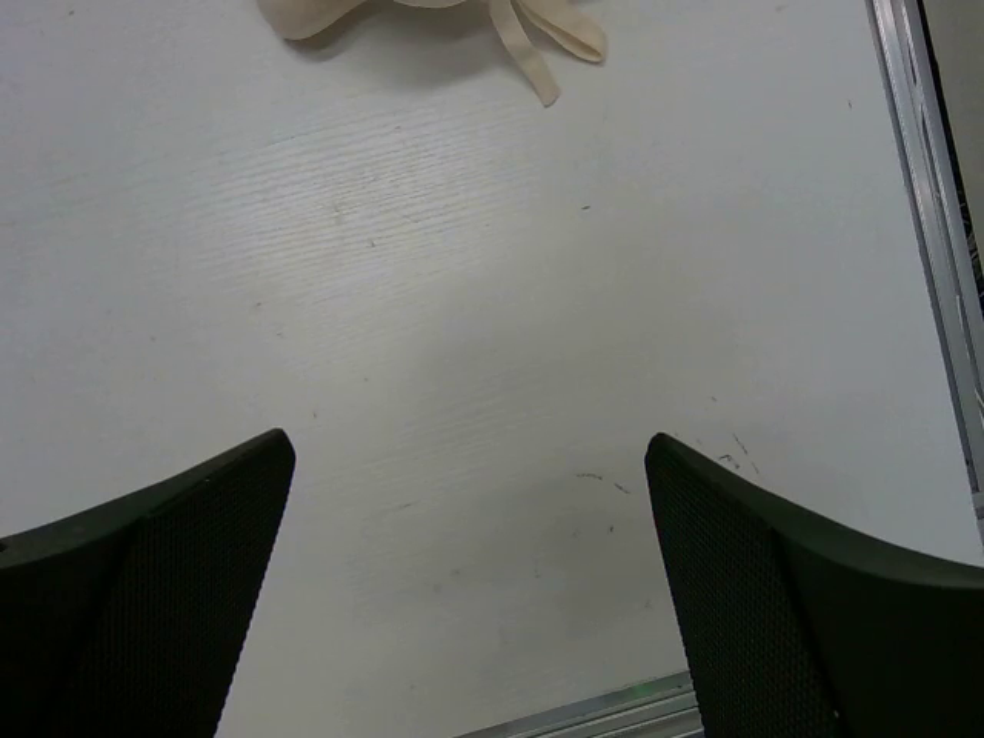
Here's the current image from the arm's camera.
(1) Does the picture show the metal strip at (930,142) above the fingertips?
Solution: yep
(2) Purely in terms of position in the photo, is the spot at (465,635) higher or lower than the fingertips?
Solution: lower
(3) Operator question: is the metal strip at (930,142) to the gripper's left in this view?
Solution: nope
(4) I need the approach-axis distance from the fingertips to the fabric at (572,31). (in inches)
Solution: about 11.5 inches
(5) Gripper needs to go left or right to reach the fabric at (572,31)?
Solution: right
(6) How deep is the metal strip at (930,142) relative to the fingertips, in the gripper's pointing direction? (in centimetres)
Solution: about 26.0 centimetres
